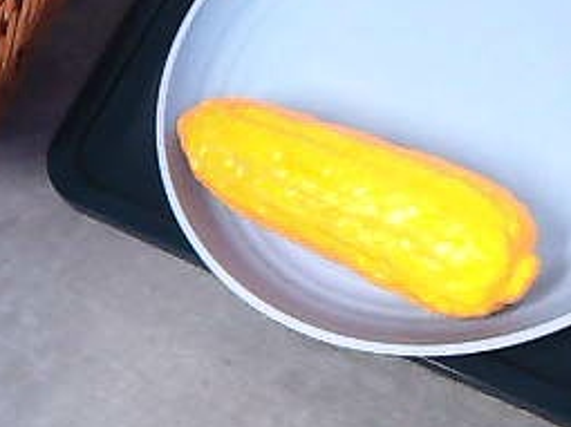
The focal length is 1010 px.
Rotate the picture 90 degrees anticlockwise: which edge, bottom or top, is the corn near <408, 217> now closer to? top
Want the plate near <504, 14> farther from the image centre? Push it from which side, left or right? left
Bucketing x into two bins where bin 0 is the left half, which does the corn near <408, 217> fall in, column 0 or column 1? column 1
